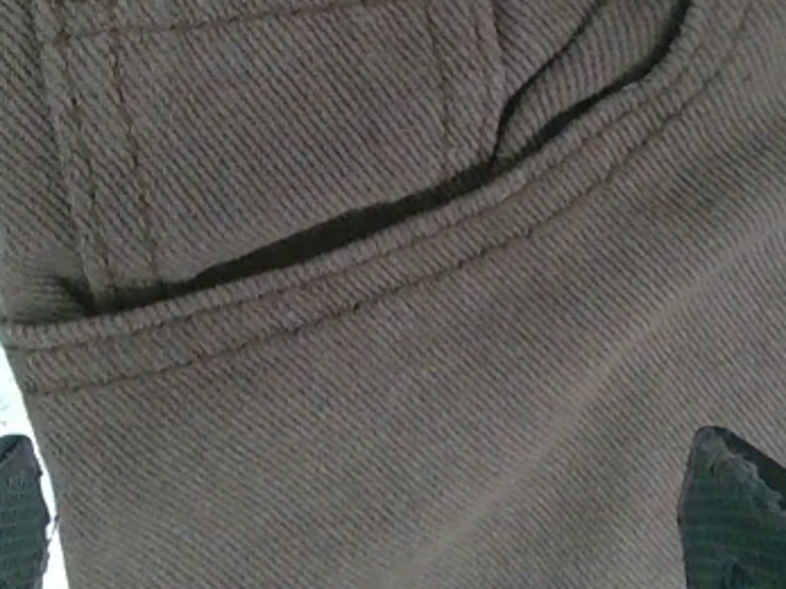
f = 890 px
State the lateral offset of the little sewn pocket at column 272, row 112 with respect to the gripper tips.
left: 1.2 cm
Where does the little sewn pocket at column 272, row 112 lie vertically with respect to the gripper's line of approach, according to the wrist camera?
up: 2.8 cm
Need depth of the little sewn pocket at column 272, row 112 from the camera.
11.6 cm
